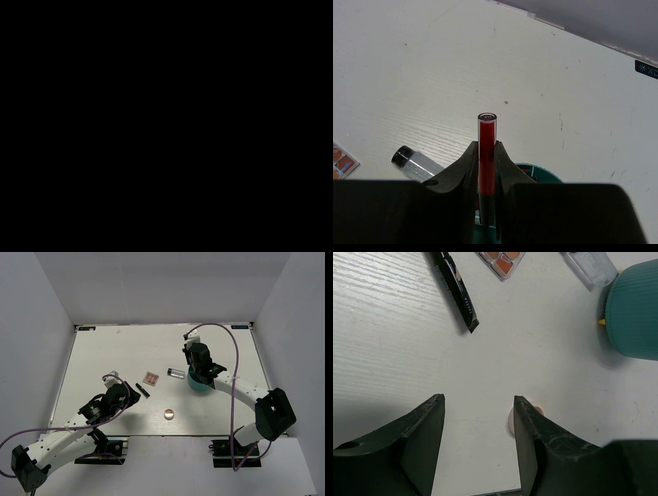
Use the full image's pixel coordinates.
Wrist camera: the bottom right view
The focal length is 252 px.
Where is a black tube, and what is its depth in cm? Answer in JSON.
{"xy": [450, 280], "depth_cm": 23.4}
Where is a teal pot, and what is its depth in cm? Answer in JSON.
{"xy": [649, 312], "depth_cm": 32.1}
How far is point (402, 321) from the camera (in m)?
0.231
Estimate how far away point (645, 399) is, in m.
0.513
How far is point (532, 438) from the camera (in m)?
0.083
